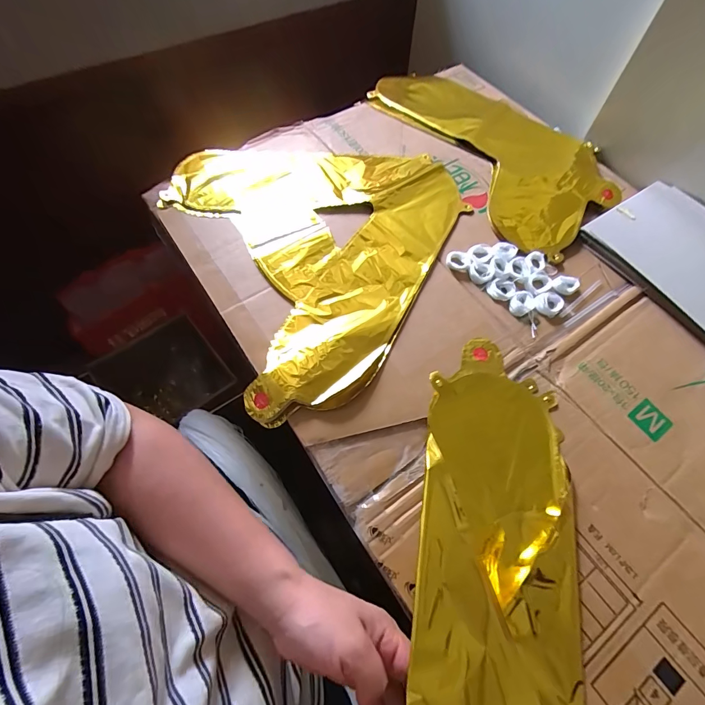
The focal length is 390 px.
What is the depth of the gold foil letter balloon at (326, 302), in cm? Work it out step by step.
Edge pixels: (158, 208), (470, 208)
Real size ≈ 37.9 cm
Size in the image = 470 - 158 = 312 px
Depth = focal length · real size / size in the image = 390 · 37.9 / 312 = 47.4 cm
